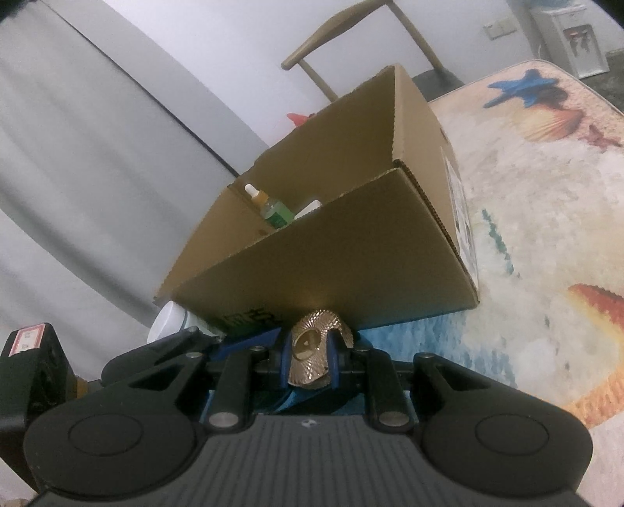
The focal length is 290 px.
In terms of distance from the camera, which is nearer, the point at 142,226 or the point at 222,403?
the point at 222,403

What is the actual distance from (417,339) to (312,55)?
67.84 inches

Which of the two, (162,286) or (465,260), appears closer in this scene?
(465,260)

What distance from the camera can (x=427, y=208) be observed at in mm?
122

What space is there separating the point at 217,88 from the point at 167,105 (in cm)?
31.2

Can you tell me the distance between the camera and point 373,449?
0.047 m

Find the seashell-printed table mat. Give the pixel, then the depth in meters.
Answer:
(546, 217), 0.158 meters

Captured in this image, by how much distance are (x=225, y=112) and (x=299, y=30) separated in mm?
695

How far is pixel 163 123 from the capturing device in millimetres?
1243

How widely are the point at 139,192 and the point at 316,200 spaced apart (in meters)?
1.088

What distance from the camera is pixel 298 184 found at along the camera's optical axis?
40.5 cm

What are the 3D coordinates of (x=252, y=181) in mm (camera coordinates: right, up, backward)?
(-85, 127, -423)

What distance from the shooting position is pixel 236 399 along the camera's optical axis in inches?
2.49

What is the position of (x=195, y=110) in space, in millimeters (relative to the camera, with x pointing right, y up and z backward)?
(-553, 756, -1204)

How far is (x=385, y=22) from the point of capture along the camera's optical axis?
1091mm

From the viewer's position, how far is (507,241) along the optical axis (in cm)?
17.6

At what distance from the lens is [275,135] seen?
1.325 meters

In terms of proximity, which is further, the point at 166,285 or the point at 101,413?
the point at 166,285
